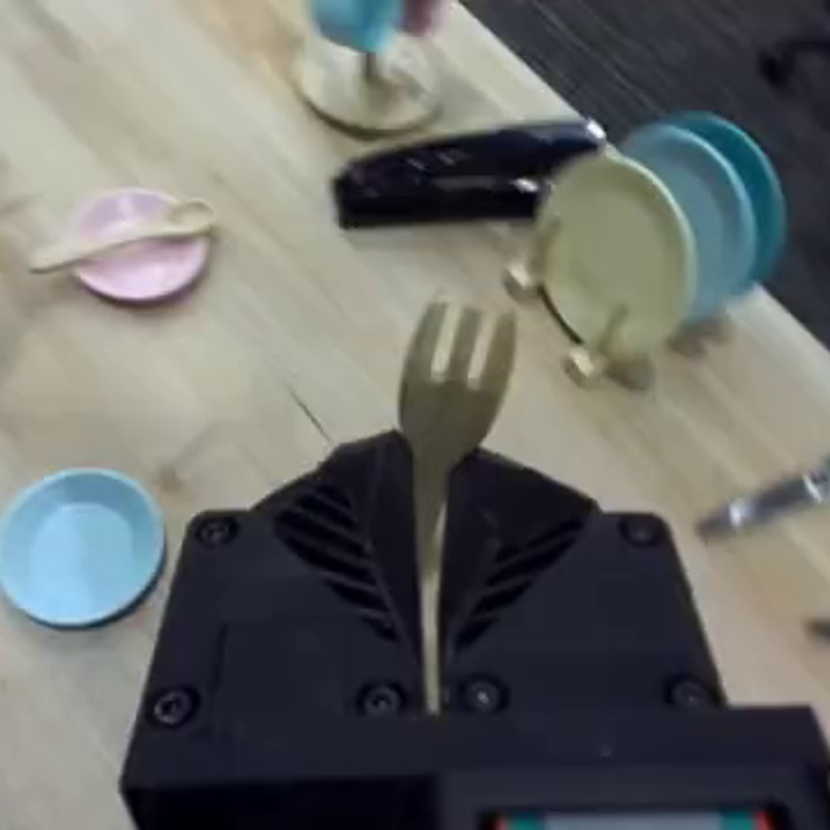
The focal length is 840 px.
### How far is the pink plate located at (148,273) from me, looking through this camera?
About 49.6 centimetres

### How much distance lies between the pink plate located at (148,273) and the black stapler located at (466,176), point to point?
About 20.4 centimetres

